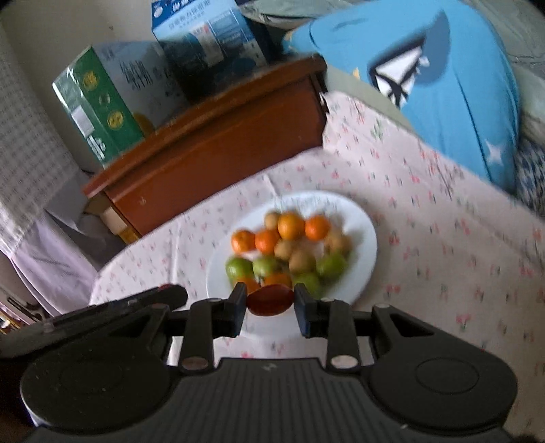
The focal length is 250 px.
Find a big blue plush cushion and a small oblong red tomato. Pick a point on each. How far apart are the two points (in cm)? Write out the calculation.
Big blue plush cushion: pixel (436, 57), depth ≈ 12.4 cm
Small oblong red tomato: pixel (271, 300), depth ≈ 13.2 cm
Difference in the image plane ≈ 20.5 cm
Depth difference = 13.2 − 12.4 = 0.8 cm
Total distance = √(difference in the image plane² + depth difference²) = √(20.5² + 0.8²) = 20.5 cm
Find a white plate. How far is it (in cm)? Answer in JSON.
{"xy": [345, 214], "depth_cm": 28.8}
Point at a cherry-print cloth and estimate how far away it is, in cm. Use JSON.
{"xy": [460, 259], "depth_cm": 18.9}
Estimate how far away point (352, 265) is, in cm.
23.8
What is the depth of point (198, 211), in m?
0.448
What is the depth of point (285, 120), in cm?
39.7
